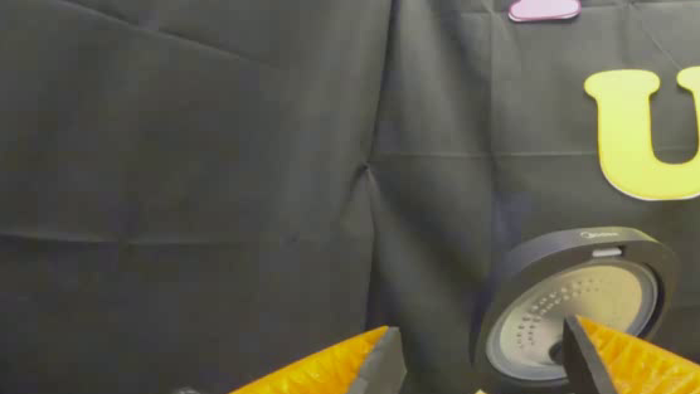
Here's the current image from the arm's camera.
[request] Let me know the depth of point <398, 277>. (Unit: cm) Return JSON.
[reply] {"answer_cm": 101.4}
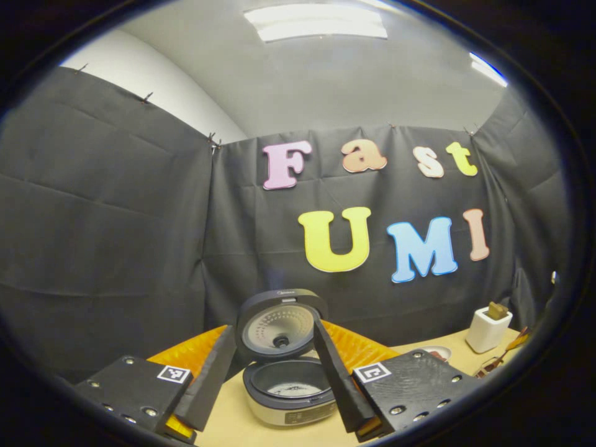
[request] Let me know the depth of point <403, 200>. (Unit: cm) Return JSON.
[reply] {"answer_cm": 94.3}
